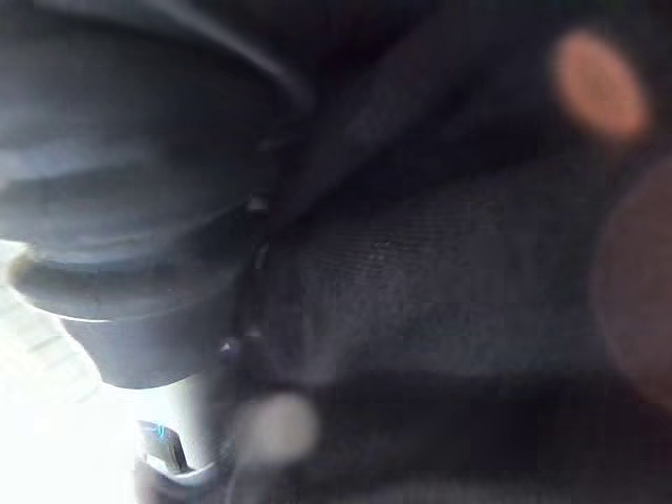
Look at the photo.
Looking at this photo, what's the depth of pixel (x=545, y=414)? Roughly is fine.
0.06 m
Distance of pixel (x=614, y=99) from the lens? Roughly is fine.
0.08 m
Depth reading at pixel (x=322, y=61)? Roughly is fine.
0.06 m
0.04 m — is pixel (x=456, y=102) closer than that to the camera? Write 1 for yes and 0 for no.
0
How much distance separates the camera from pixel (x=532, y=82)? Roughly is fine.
0.06 m
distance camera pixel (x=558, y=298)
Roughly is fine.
0.06 m
